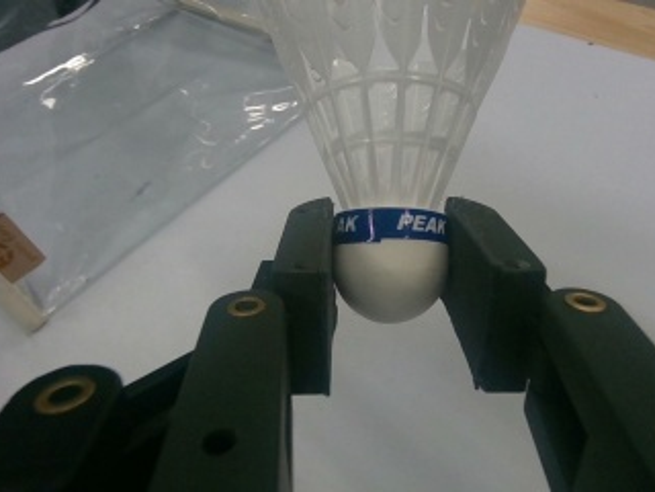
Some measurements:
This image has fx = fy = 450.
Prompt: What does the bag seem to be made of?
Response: Clear plastic.

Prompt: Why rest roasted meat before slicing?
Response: Resting roasted meat helps it keep more of its juices when it is cut.

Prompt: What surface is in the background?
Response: A plain white surface.

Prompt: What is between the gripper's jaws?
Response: The base of a shuttlecock is between the two dark jaws.

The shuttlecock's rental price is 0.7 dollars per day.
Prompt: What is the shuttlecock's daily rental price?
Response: The shuttlecock's rental price is 0.7 dollars per day.

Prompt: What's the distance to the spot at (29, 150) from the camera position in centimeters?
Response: 31.5 centimeters.

